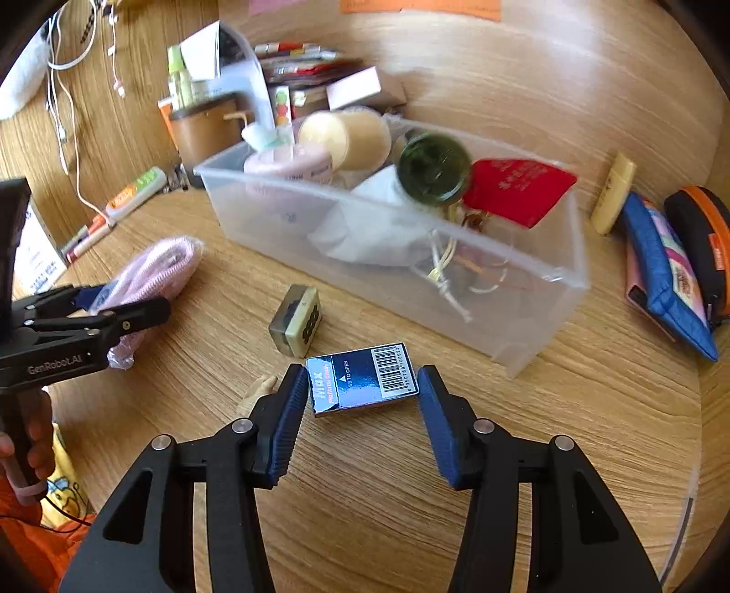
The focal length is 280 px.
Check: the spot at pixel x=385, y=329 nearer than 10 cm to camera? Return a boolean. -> false
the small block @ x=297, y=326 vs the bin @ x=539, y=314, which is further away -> the small block
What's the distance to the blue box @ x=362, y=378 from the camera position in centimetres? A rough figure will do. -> around 12 cm
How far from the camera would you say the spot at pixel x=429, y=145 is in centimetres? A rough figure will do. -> around 12 cm
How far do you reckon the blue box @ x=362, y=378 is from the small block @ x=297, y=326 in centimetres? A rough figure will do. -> around 4 cm
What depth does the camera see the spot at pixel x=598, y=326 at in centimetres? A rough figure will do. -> around 16 cm
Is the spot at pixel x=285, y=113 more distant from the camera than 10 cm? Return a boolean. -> true
